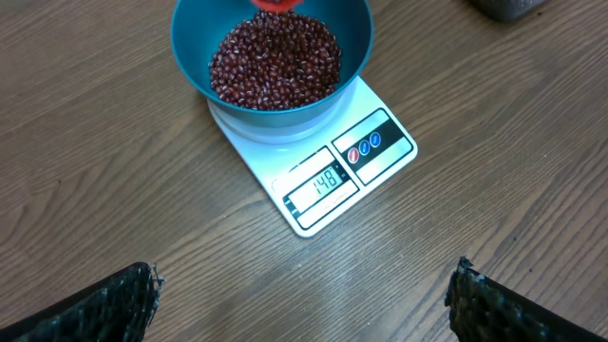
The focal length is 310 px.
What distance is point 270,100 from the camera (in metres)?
0.29

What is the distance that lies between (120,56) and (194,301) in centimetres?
29.4

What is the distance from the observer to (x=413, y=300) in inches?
11.18

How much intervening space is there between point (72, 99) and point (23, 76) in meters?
0.07

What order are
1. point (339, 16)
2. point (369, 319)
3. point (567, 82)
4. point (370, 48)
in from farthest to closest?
point (567, 82) > point (339, 16) > point (369, 319) > point (370, 48)

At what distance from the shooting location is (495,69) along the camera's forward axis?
0.36m

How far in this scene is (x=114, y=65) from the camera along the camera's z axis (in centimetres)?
35.9

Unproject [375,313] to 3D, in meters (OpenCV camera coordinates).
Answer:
(0.064, 0.129, 0.280)

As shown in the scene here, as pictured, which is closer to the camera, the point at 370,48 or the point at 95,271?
the point at 370,48

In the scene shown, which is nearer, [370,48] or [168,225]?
[370,48]

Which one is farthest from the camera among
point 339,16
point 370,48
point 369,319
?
point 339,16

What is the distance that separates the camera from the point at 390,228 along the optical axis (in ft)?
1.00

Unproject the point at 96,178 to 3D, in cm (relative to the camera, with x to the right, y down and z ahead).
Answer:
(-21.5, 0.6, 31.5)

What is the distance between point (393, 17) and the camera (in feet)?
1.27

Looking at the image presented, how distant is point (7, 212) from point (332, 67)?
0.35 metres

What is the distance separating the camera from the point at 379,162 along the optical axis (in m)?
0.31

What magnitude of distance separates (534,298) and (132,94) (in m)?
0.46

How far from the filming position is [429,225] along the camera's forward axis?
306 millimetres

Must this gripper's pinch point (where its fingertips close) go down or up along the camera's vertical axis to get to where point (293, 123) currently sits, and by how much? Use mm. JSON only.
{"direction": "up", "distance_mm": 77}

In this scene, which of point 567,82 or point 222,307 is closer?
point 222,307

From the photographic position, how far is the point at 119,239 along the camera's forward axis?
29.5 cm

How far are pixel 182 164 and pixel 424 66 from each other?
0.30 meters

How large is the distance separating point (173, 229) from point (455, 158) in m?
0.30

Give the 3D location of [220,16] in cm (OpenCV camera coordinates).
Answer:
(-8.3, -15.3, 30.1)

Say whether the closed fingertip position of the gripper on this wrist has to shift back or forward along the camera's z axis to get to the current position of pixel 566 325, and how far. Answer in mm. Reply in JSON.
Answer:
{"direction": "back", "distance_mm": 34}

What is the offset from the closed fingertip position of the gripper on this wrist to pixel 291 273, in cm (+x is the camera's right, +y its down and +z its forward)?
(-1.3, 6.1, 19.4)

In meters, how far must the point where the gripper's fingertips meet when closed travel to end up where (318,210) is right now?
0.20
